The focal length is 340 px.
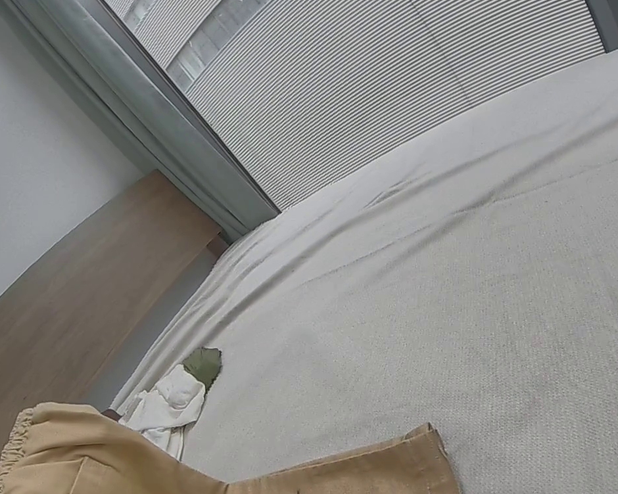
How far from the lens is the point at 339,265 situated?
529 mm

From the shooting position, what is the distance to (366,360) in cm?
30.4

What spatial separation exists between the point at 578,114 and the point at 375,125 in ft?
2.531

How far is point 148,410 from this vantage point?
490mm

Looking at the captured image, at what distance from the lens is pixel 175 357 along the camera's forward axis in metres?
0.786

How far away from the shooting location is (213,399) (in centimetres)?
47.4

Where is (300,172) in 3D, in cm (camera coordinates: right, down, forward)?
(-3.7, -28.8, 135.7)

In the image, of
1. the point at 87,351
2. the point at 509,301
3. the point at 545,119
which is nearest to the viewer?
the point at 509,301

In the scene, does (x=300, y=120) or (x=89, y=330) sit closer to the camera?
(x=89, y=330)

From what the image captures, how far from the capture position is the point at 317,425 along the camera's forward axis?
278 millimetres

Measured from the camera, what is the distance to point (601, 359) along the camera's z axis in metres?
0.146

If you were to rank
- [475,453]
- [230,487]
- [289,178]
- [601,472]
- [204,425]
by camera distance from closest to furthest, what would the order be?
[601,472] → [475,453] → [230,487] → [204,425] → [289,178]

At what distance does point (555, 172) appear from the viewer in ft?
1.119

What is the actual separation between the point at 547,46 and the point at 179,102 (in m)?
1.291

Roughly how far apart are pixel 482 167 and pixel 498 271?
0.870 feet

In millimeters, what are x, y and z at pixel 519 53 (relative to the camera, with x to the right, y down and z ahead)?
(584, -616, 870)

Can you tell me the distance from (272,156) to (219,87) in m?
0.338

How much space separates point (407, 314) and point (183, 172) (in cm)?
128.9

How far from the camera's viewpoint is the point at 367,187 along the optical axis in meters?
0.825

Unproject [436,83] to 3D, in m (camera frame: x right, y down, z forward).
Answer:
(0.373, -0.531, 1.014)

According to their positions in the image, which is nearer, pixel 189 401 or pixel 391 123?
pixel 189 401

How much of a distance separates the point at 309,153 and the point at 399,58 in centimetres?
46.1

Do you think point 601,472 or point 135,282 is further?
point 135,282
